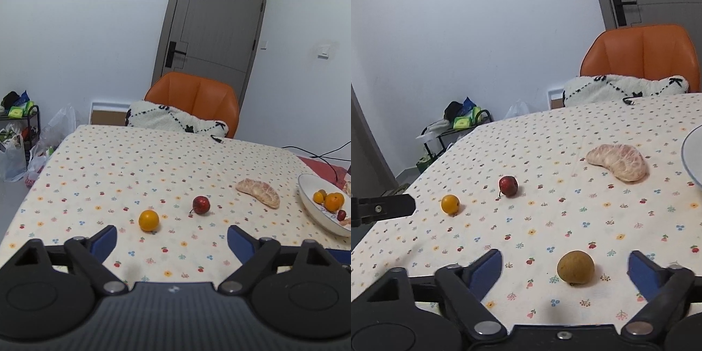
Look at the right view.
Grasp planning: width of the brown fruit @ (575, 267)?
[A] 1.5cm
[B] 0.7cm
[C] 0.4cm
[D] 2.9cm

D

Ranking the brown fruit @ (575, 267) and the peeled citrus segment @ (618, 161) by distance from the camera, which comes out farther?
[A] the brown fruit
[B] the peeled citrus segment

B

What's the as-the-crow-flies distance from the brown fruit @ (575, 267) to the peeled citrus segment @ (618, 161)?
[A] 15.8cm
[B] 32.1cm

A

